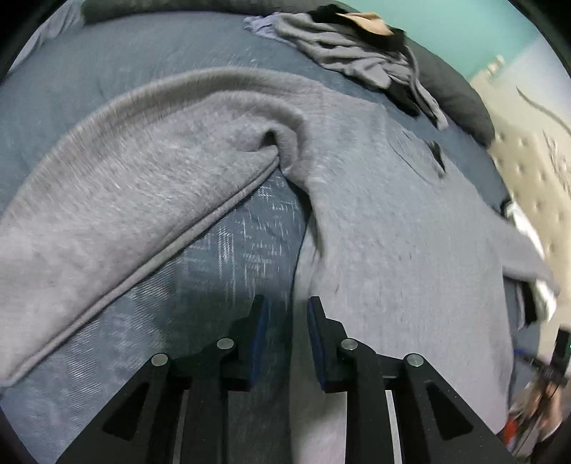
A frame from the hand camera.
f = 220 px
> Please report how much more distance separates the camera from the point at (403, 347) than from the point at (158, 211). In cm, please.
4.4
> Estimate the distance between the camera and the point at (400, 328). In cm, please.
17.8
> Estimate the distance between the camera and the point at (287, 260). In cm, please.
17.0
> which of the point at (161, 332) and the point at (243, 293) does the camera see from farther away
point at (243, 293)
